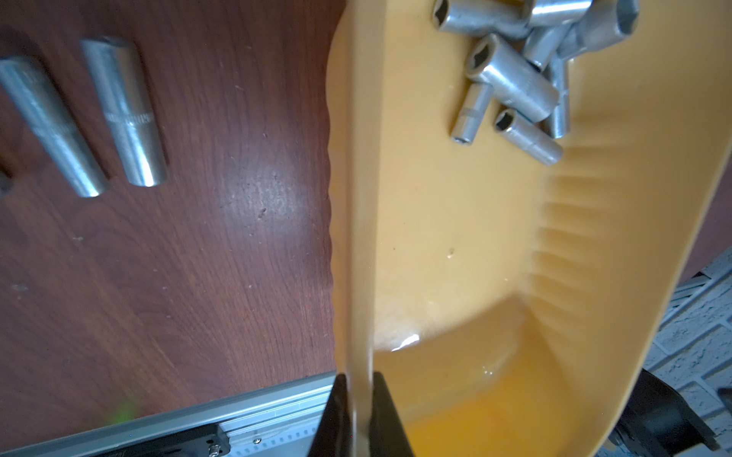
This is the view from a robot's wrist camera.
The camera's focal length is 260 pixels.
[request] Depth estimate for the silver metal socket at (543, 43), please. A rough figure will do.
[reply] 0.11 meters
